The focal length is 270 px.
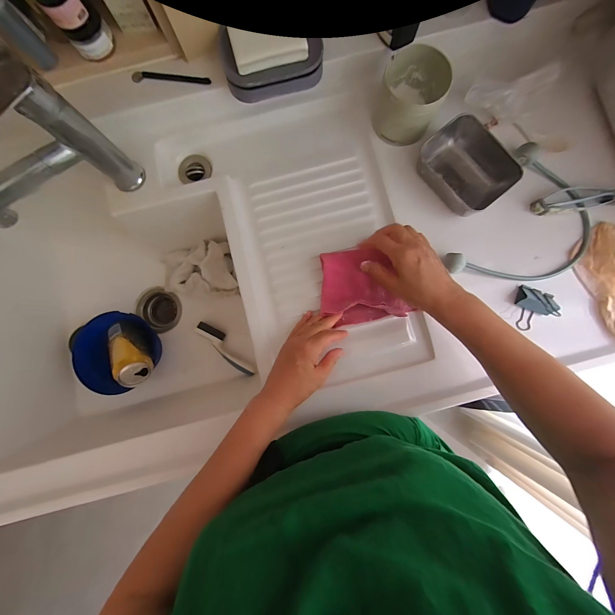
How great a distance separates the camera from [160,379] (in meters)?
0.64

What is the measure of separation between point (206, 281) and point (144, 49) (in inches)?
14.84

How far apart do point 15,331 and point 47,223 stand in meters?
0.23

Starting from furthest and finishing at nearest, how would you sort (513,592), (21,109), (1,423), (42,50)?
(1,423)
(42,50)
(21,109)
(513,592)

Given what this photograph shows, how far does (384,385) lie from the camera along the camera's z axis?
42.3 cm

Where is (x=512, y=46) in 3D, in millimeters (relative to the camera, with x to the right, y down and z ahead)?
(349, -444, 455)

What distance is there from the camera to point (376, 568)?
0.17 m

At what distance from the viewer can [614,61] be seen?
1.382 ft

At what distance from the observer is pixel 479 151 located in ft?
1.39

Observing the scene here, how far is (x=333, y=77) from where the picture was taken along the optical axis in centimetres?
43.3

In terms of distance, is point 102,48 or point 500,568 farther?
point 102,48

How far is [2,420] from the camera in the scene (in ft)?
1.68

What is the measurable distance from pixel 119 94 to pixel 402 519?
65.5 cm

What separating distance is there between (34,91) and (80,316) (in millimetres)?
521

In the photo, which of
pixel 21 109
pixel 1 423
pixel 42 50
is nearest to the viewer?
pixel 21 109

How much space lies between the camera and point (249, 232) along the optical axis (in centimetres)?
44.5

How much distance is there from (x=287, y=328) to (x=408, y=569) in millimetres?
314

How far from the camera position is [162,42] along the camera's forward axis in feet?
1.35

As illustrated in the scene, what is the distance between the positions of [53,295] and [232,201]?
0.49 metres

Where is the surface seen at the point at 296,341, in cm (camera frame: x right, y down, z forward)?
(-1.6, 4.8, 38.2)

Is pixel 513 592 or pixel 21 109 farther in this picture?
pixel 21 109

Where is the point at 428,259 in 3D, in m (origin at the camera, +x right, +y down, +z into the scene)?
(0.159, -0.063, 0.350)

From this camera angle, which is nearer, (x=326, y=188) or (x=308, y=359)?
(x=308, y=359)
